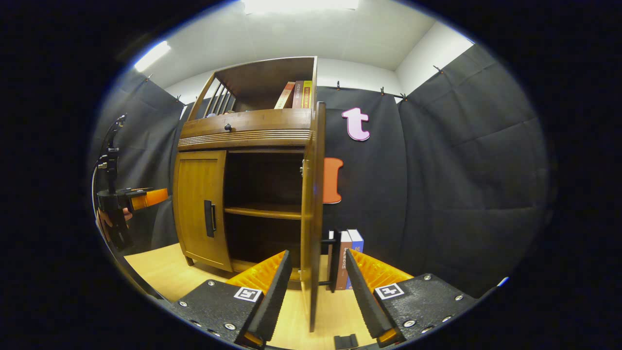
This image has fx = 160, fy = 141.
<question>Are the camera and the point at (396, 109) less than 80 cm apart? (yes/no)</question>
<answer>No.</answer>
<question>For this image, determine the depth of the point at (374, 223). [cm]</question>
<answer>About 93.7 cm.</answer>
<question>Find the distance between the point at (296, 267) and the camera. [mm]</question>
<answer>About 541 mm.</answer>
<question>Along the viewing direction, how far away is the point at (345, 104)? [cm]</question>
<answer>About 101.5 cm.</answer>
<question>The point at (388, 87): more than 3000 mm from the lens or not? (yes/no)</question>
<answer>No.</answer>
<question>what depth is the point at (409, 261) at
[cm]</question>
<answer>About 81.0 cm.</answer>
